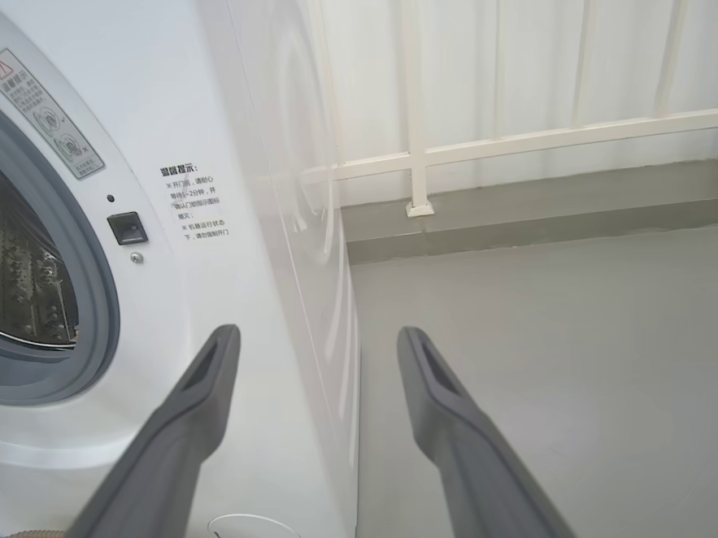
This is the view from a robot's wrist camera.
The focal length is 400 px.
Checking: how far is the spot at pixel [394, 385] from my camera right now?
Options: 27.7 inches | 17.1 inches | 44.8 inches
27.7 inches
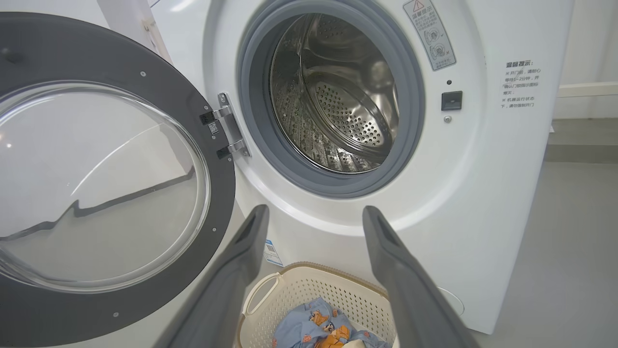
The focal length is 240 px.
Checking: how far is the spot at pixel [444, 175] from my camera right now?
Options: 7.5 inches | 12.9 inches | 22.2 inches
12.9 inches
